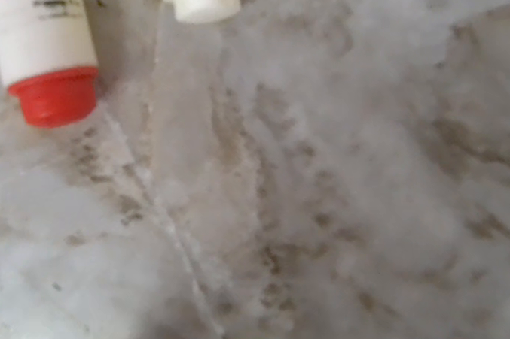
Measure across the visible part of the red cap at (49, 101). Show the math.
Physical size ≈ 1.2 cm
Edge pixels: (21, 108), (94, 90)
Size in pixels = √((94 − 21)² + (108 − 90)²) = 75 px
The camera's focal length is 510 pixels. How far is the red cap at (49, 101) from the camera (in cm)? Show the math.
Distance = focal length × physical size ÷ size in pixels = 510 × 1.2 ÷ 75 = 8.2 cm
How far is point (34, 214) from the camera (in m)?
0.10
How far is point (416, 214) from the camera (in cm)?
9.4
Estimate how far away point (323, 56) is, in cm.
9.5
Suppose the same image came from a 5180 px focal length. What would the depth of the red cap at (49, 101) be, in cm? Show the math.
Distance = focal length × physical size ÷ size in pixels = 5180 × 1.2 ÷ 75 = 82.9 cm
